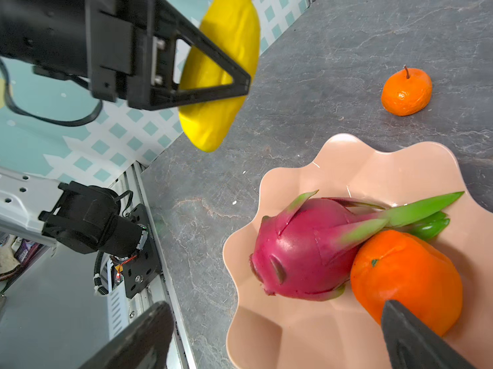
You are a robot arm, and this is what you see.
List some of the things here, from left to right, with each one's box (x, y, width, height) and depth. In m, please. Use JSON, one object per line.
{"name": "pink dragon fruit", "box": [249, 190, 214, 111], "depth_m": 0.179}
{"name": "orange fruit", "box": [351, 230, 111, 106], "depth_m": 0.155}
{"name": "orange fruit", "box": [381, 65, 51, 51], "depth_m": 0.288}
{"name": "green pepper", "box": [404, 211, 46, 30], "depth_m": 0.202}

